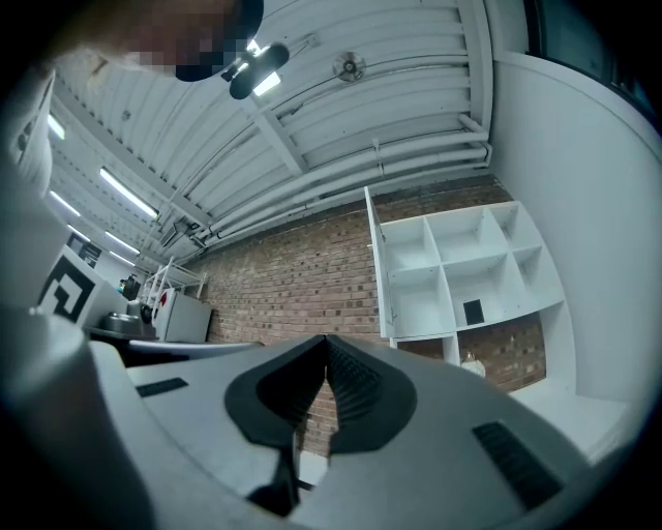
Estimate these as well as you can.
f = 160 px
> Quick one: depth of the brick wall at column 301, row 278?
That's 1.38 m.
> Check which of pixel column 245, row 296 and pixel column 331, row 182 is farther from the camera.
Pixel column 245, row 296.
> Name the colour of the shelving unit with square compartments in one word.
White
> Compute the depth of pixel column 410, row 288 in camera coordinates.
Looks like 0.91 m.
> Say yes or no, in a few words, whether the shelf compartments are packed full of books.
No, they are mostly empty.
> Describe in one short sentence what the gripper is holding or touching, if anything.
The gripper doesn't appear to be holding anything.
